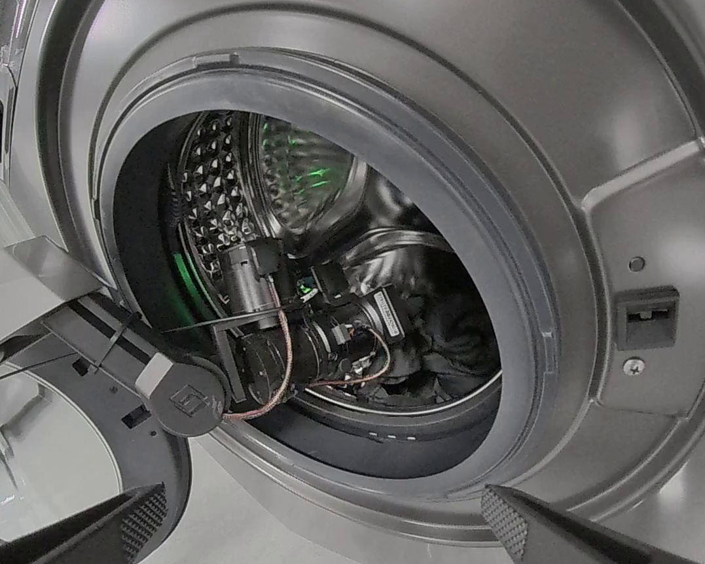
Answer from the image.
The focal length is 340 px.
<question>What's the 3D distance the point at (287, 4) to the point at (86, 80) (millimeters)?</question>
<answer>Looks like 143 mm.</answer>
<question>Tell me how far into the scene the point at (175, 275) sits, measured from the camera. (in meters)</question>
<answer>Around 0.299 m.</answer>
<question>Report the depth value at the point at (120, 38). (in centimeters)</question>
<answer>Somewhere near 12.5 cm.</answer>
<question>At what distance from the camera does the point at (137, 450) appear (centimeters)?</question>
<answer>Depth: 29.7 cm.</answer>
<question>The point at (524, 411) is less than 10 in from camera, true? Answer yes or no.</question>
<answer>yes</answer>
